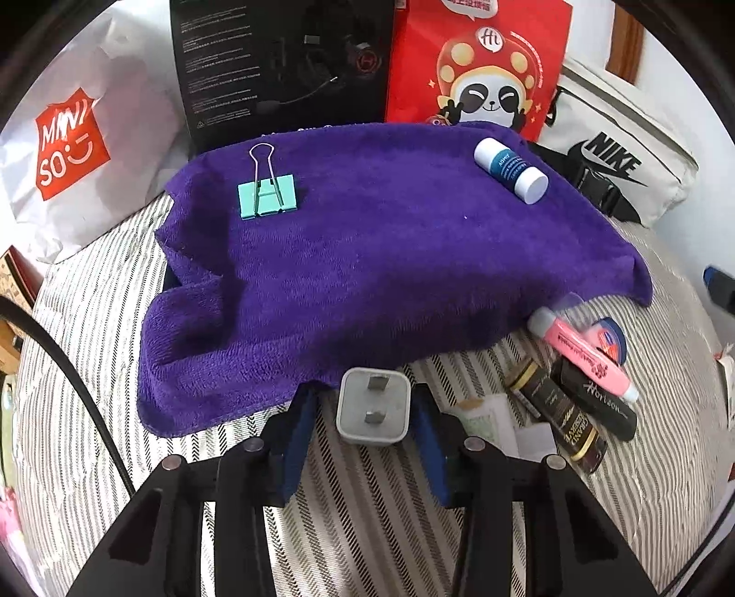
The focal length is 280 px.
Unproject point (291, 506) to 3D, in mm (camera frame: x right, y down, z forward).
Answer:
(-30, 80, 98)

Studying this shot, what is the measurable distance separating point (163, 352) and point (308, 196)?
156mm

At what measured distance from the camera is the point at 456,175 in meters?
0.231

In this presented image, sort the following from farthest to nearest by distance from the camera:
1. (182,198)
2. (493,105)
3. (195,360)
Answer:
(493,105)
(182,198)
(195,360)

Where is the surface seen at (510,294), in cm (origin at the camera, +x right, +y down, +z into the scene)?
(6.7, -1.1, 11.5)

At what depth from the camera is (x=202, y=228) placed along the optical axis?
0.151 metres

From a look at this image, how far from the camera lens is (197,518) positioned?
0.054m

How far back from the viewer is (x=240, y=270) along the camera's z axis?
15.8 centimetres

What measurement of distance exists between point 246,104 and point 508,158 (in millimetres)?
255

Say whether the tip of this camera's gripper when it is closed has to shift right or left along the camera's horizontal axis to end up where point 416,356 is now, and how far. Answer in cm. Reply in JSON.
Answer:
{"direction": "right", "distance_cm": 2.5}

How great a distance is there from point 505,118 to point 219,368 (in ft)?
1.271

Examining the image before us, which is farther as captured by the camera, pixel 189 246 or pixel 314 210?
pixel 314 210

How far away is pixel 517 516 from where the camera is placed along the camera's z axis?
9.4 centimetres

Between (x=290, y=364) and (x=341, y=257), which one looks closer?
(x=290, y=364)

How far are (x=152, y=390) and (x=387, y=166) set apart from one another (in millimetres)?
246

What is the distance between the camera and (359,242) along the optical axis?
0.173m

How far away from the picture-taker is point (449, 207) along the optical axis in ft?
0.659

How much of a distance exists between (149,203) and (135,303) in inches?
5.55

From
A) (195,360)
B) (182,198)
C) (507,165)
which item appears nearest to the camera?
(195,360)

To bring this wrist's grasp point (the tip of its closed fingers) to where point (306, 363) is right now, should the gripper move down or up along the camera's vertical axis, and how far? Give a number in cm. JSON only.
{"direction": "up", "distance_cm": 1.8}

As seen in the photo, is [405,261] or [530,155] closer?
[405,261]

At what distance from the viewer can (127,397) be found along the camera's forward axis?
0.116 m

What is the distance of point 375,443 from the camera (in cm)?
9.5

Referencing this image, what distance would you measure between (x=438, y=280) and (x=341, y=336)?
83 millimetres

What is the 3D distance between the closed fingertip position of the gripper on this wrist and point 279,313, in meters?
0.059

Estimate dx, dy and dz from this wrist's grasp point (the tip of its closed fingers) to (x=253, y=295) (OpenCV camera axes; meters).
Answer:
(-0.060, -0.047, 0.018)

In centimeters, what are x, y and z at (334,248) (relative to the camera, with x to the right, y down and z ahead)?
(-1.8, -4.3, 17.0)
